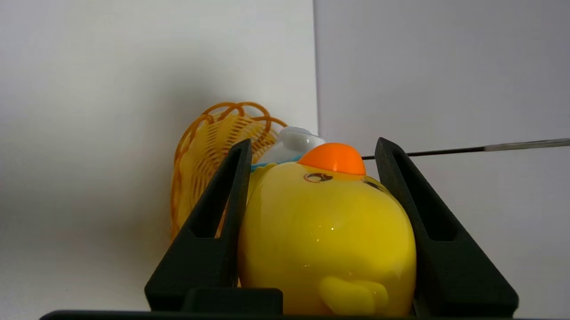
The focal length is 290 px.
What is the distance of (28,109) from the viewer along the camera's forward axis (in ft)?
0.559

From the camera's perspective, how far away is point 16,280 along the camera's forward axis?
163mm

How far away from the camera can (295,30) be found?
0.324 meters

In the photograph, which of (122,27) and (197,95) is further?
(197,95)

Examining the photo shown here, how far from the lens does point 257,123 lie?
0.734ft

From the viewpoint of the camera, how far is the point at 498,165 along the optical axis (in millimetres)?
204

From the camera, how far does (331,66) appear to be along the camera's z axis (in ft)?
1.065

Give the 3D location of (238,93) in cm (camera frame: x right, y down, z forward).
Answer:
(-4.5, -6.5, 27.1)

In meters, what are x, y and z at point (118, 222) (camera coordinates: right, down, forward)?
(-0.117, 0.042, 0.199)

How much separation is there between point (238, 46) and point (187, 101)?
0.078 metres

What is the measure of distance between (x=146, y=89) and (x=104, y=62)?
0.031 meters

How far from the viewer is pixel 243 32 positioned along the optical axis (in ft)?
0.912

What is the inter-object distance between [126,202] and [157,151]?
42 millimetres

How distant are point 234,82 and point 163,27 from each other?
0.237 ft

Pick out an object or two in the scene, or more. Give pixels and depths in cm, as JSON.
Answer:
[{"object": "basket", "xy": [202, 156], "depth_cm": 20.4}]

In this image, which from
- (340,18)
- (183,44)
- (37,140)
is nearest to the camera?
(37,140)

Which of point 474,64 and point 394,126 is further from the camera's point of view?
point 394,126

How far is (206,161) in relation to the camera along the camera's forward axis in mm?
206
